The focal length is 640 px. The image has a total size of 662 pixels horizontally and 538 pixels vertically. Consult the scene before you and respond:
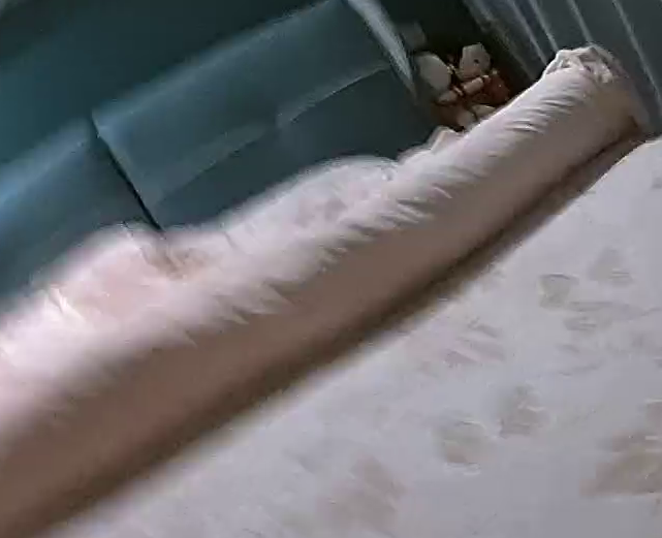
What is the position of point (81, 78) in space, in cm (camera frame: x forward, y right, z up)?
(179.5, -73.9, 60.9)

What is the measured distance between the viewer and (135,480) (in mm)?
837

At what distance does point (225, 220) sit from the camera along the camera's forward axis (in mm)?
1817

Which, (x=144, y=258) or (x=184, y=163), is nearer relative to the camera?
(x=144, y=258)

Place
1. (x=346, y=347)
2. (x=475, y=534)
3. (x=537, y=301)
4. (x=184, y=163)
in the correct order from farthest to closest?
1. (x=184, y=163)
2. (x=346, y=347)
3. (x=537, y=301)
4. (x=475, y=534)

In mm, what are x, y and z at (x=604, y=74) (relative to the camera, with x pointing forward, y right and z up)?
(1080, 509, 379)

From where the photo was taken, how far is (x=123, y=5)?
1.81m

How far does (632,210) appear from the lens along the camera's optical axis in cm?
83.9

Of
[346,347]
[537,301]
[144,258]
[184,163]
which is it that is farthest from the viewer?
[184,163]

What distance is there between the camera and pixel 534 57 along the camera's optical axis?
1.93m

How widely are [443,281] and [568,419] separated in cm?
44.7

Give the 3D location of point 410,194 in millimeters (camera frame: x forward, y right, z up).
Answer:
(958, 120, 114)

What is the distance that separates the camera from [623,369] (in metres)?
0.53

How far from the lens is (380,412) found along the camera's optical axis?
2.254 feet

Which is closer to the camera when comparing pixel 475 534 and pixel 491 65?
pixel 475 534

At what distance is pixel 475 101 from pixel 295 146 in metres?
0.62

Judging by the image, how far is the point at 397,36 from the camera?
6.274 feet

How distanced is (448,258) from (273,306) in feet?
0.89

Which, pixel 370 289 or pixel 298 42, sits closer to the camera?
pixel 370 289

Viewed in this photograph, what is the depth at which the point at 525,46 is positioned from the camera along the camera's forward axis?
6.360 feet

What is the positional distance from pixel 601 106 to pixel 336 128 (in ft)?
3.06

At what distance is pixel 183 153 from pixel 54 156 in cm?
38.7

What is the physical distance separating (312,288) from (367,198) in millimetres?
181
